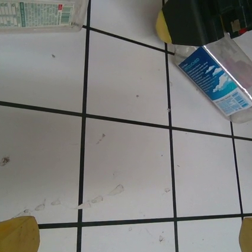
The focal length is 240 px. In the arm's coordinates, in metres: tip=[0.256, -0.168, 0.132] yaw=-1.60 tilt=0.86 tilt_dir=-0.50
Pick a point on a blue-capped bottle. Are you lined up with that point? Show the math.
Blue-capped bottle: at (223, 79)
Going straight down, the gripper lands at: (70, 219)
Offset right in the image ≈ 0.151 m
Offset up in the image ≈ 0.151 m
Image right, in the arm's axes = (cos(yaw), sin(yaw)) = (cos(-1.60), sin(-1.60)) = (-0.029, -1.000)
Image up, in the arm's axes = (-sin(yaw), cos(yaw)) = (1.000, -0.029)
Move = offset right × image right + offset up × image up = 0.151 × (-0.029, -1.000) + 0.151 × (1.000, -0.029) = (0.147, -0.155) m
Target = tip + move = (0.256, -0.168) + (0.147, -0.155) = (0.403, -0.323) m
Distance to move = √(0.147² + (-0.155)²) = 0.214 m
Lined up (within 0.02 m)? 0.214 ≥ 0.02, so no
